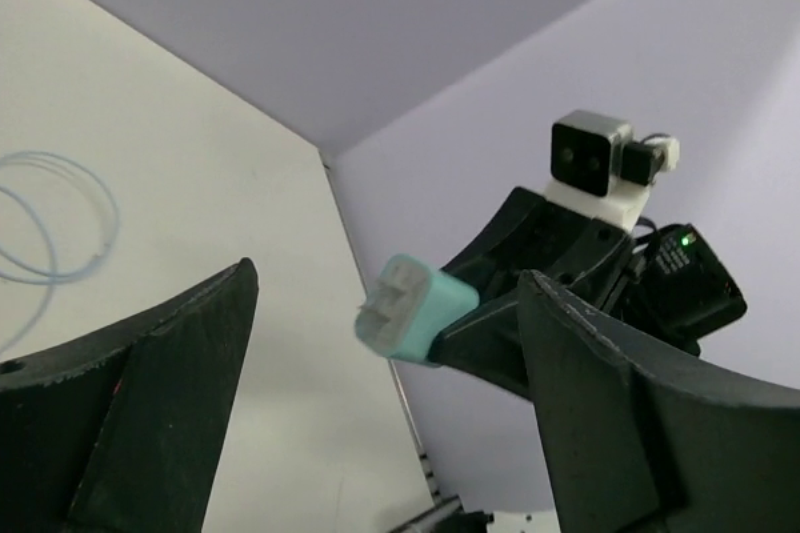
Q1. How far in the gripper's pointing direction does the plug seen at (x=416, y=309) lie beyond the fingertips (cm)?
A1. Something like 2.5 cm.

